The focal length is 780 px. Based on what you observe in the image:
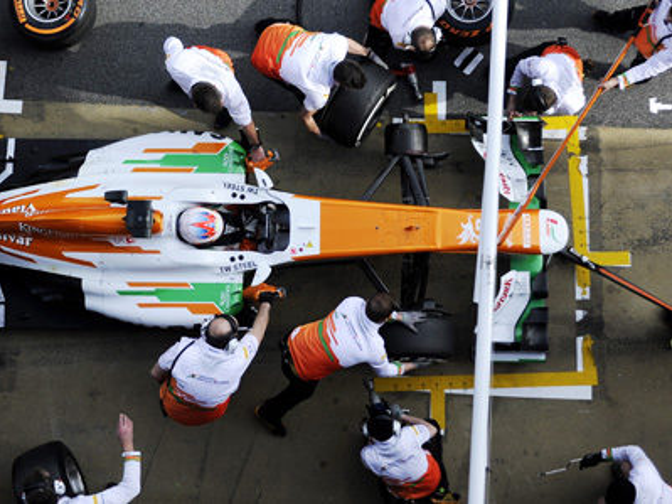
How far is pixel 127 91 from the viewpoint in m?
6.42

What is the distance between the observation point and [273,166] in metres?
6.43

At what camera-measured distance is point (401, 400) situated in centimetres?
622

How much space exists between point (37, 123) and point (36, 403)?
2.28m

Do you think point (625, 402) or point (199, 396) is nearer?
point (199, 396)

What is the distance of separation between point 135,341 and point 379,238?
2117mm

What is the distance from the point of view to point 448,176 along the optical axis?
6544mm

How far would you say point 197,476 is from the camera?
601 cm

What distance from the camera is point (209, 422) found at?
5780 millimetres

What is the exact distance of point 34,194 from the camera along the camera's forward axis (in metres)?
5.43

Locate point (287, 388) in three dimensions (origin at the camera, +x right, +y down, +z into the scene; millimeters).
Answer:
(-361, 1001, 5749)

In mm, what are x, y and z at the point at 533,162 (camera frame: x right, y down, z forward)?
(1447, -662, 6009)

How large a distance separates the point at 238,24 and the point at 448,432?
377 centimetres

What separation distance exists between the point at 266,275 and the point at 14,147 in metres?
2.33

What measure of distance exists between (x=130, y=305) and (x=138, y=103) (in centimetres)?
188

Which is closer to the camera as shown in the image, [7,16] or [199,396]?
[199,396]

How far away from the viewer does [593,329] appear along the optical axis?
21.3ft

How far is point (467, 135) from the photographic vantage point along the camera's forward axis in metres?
6.62

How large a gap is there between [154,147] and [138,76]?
1081 millimetres

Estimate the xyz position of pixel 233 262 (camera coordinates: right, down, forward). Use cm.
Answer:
(-72, 7, 542)

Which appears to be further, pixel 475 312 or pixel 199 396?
pixel 475 312
